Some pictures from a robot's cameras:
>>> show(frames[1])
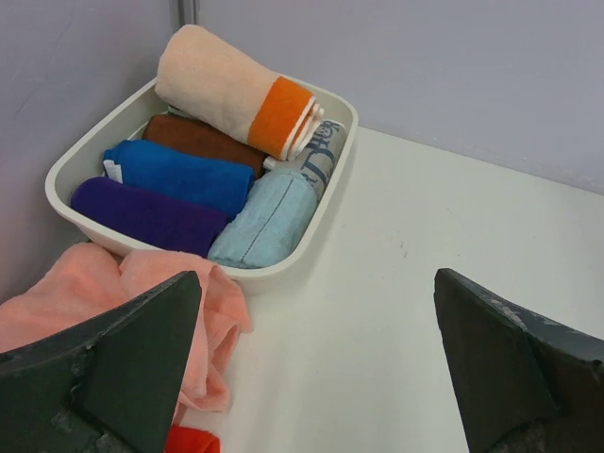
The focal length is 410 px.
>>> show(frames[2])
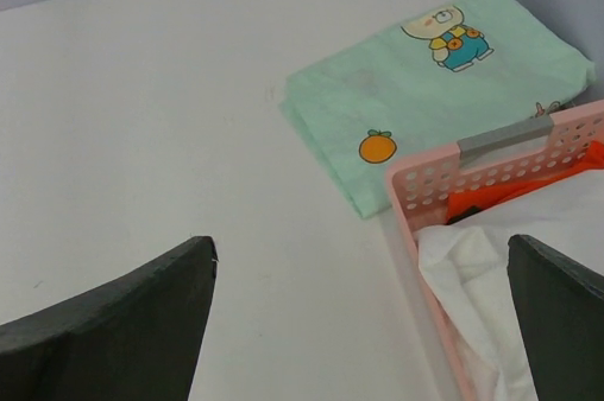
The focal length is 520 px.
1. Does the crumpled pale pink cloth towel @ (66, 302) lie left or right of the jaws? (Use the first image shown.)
left
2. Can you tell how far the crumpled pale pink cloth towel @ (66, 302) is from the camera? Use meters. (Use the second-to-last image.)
0.364
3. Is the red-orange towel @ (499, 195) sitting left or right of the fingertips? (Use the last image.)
right
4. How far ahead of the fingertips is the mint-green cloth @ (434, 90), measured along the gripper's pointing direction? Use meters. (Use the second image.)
0.323
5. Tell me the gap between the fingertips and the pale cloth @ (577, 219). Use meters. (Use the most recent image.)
0.287
